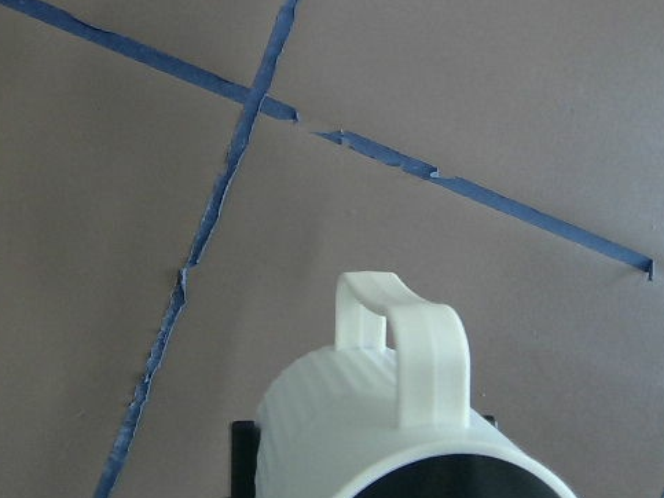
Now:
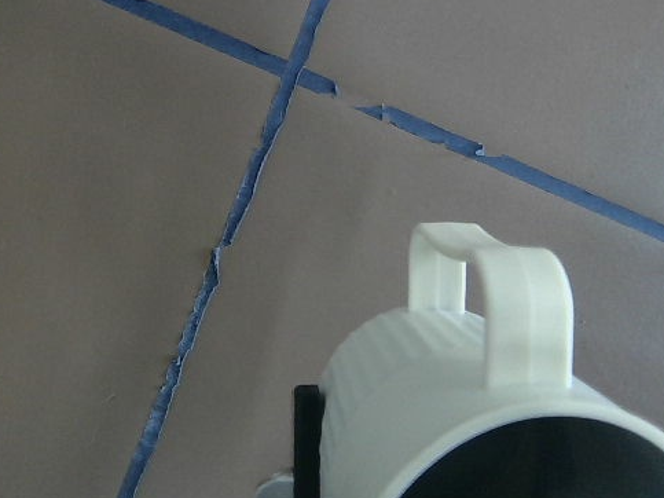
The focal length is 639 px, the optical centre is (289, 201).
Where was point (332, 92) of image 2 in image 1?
[293, 119]
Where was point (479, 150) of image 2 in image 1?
[433, 172]
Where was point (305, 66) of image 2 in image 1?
[268, 94]
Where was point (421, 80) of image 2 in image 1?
[378, 107]
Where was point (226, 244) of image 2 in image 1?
[192, 264]
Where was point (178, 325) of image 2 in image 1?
[146, 344]
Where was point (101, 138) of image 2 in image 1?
[69, 165]
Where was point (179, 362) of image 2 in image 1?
[147, 379]
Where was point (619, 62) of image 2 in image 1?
[564, 88]
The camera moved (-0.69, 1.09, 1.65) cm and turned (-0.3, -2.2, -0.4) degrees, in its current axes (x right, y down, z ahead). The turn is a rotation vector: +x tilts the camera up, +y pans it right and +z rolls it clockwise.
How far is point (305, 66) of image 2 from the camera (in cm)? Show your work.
Match in image 1: (268, 94)
Lens distortion: small
Without the rotation = (268, 94) rotated by (0.3, 2.2, 0.4) degrees = (293, 91)
Parallax in y = 91 - 66 = 25 px
Pixels from centre = 91 - 201 = -110 px
Depth = (focal length * move down - pixels from centre * move ahead) / parallax = (639 * 1.09 - (-110) * 1.65) / 25 = (696.51 - (-181.5)) / 25 = 878.01 / 25 = 35.1 cm
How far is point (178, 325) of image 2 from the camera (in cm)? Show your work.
Match in image 1: (146, 344)
Lens distortion: small
Without the rotation = (146, 344) rotated by (0.3, 2.2, 0.4) degrees = (171, 338)
Parallax in y = 338 - 325 = 13 px
Pixels from centre = 338 - 201 = 137 px
Depth = (focal length * move down - pixels from centre * move ahead) / parallax = (639 * 1.09 - 137 * 1.65) / 13 = (696.51 - 226.05) / 13 = 470.46 / 13 = 36.2 cm
